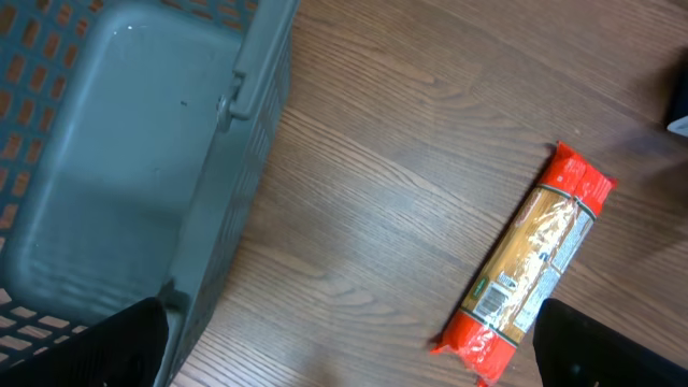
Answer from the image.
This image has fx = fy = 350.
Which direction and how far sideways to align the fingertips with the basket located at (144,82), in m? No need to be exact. 0.24 meters left, more or less.
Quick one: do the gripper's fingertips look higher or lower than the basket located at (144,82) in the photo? The gripper's fingertips are lower in the photo.
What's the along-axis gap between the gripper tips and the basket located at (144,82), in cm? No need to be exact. About 36 centimeters, forward only.
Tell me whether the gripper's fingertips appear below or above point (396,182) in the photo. The gripper's fingertips appear below point (396,182) in the photo.
